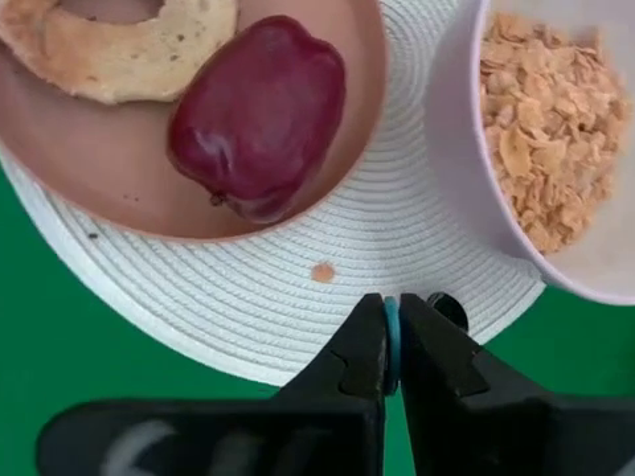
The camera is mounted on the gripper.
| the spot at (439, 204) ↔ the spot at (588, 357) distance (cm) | 17.4 |
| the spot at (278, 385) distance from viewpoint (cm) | 23.4 |
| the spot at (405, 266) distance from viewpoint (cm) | 25.6 |
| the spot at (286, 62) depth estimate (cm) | 17.3 |
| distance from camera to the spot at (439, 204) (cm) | 26.3 |
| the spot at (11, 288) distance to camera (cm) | 20.1 |
